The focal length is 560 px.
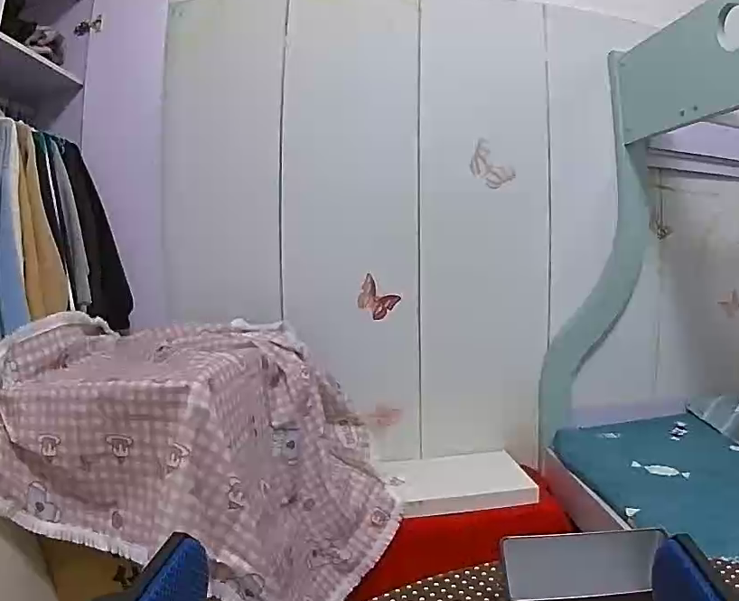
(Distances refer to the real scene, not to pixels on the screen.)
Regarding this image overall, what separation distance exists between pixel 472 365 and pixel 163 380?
1.014 metres

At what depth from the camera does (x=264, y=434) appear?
1.117m

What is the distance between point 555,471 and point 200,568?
1594 mm

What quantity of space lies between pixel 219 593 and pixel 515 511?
0.808m

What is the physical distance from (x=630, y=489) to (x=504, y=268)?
2.415 feet

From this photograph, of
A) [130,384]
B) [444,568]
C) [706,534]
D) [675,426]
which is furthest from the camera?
[675,426]

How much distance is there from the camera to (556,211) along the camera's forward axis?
1.610m

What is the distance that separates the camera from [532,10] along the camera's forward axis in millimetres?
1567

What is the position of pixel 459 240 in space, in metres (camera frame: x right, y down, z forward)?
(0.260, -0.178, 1.609)

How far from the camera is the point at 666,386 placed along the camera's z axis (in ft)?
5.417

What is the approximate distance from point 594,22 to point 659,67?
39.6 centimetres

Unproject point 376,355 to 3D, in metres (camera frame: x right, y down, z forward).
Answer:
(0.020, 0.161, 1.624)

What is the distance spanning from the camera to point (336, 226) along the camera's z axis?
1.592 m

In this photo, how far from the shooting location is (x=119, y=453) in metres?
0.853

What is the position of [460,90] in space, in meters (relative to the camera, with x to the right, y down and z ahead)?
(0.256, -0.638, 1.576)

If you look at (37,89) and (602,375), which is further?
(602,375)

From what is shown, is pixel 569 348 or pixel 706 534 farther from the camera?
pixel 569 348

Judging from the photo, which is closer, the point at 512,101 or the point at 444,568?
the point at 444,568

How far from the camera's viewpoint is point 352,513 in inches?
50.42

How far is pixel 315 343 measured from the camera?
161.1cm

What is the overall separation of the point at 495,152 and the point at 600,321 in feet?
2.002

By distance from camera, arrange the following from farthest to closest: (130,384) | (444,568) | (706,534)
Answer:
(444,568) > (706,534) > (130,384)

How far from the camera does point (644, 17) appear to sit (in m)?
1.589
